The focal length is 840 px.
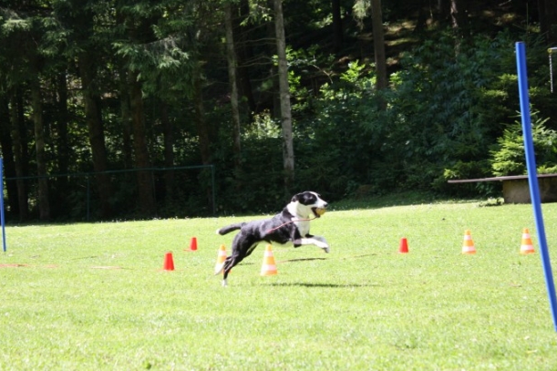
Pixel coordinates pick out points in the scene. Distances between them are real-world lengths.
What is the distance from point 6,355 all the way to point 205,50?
28.2m

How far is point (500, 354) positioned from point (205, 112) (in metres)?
32.1

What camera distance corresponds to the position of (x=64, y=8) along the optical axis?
34.2m

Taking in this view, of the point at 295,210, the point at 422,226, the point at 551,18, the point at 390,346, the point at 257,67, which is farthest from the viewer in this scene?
the point at 257,67

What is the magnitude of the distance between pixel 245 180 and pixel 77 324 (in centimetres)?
2585

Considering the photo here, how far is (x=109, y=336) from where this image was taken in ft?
28.4

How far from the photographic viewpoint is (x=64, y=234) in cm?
2736

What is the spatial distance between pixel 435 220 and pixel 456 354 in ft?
51.3

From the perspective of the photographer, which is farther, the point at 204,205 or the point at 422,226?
the point at 204,205

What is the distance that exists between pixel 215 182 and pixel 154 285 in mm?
23611

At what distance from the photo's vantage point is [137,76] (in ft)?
112

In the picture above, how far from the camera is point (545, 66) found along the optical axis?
31.0 meters

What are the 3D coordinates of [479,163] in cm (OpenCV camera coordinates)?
(710, -77, 2942)

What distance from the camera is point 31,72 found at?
35.5m

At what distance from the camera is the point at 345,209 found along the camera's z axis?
30.7m

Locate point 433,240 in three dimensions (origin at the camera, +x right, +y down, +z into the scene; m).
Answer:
(3.29, 1.16, 17.78)

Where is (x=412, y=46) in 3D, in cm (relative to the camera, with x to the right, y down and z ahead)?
(811, -844, 5051)

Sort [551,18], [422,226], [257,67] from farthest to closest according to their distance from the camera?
1. [257,67]
2. [551,18]
3. [422,226]

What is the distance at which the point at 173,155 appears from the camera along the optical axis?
39842 mm

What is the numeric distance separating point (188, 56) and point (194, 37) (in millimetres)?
1464

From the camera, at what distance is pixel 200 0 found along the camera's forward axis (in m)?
33.5

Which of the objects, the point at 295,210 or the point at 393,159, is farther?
the point at 393,159

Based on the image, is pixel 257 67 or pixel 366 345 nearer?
pixel 366 345
